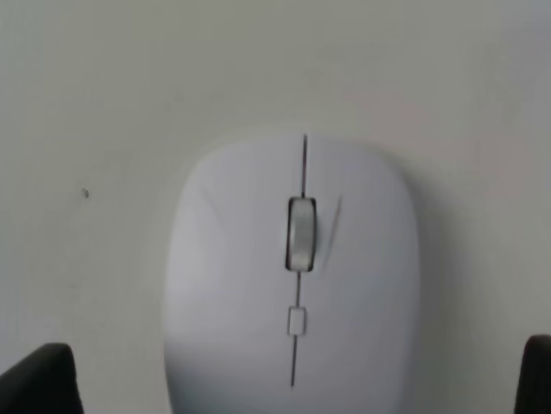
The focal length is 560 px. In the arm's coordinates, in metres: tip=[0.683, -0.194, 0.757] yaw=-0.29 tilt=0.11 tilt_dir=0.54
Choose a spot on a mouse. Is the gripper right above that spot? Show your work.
Mouse: pixel (293, 291)
Spot straight below the gripper: (297, 323)
Error right in the picture ≈ -0.001 m
Error up in the picture ≈ 0.007 m
Picture right, in the arm's axes = (cos(yaw), sin(yaw)) = (cos(-0.29), sin(-0.29)) = (0.958, -0.286)
Picture up, in the arm's axes = (-sin(yaw), cos(yaw)) = (0.286, 0.958)
Move = error right × picture right + error up × picture up = -0.001 × (0.958, -0.286) + 0.007 × (0.286, 0.958) = (0.001, 0.007) m
New position = tip + move = (0.683, -0.194) + (0.001, 0.007) = (0.684, -0.187) m
Distance to move = √(0.001² + 0.007²) = 0.007 m
Lined up (within 0.02 m)? 0.007 < 0.02, so yes
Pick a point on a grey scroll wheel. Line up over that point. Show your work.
Grey scroll wheel: pixel (301, 233)
Spot straight below the gripper: (297, 323)
Error right in the picture ≈ 0.001 m
Error up in the picture ≈ 0.020 m
Picture right, in the arm's axes = (cos(yaw), sin(yaw)) = (cos(-0.29), sin(-0.29)) = (0.958, -0.286)
Picture up, in the arm's axes = (-sin(yaw), cos(yaw)) = (0.286, 0.958)
Move = error right × picture right + error up × picture up = 0.001 × (0.958, -0.286) + 0.020 × (0.286, 0.958) = (0.007, 0.019) m
New position = tip + move = (0.683, -0.194) + (0.007, 0.019) = (0.690, -0.175) m
Distance to move = √(0.007² + 0.019²) = 0.02025 m
Lined up before moving (within 0.02 m)? 0.02025 ≥ 0.02, so no
